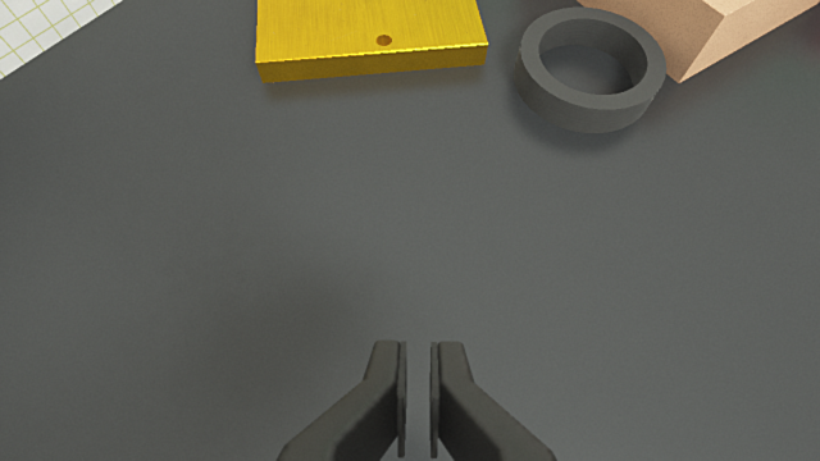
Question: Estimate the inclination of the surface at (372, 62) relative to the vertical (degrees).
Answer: 0

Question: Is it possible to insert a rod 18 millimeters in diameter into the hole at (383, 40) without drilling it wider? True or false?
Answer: false

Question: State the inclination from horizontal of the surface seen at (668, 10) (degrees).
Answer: 90

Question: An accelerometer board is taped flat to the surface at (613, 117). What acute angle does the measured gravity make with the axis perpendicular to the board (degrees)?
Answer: 90

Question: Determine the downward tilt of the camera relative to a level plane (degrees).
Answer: 62

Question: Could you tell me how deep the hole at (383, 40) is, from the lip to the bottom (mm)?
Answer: 9

